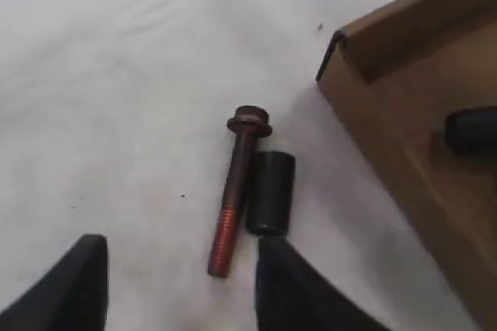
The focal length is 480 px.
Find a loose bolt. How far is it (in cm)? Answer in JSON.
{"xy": [239, 189], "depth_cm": 20.3}
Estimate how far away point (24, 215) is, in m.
0.217
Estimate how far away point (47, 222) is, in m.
0.215
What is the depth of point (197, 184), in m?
0.217
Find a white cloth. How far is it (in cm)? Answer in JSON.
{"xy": [18, 71], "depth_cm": 24.7}
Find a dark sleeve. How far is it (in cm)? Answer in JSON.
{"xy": [470, 131], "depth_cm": 20.4}
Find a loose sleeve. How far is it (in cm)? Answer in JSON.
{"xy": [272, 191], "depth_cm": 19.8}
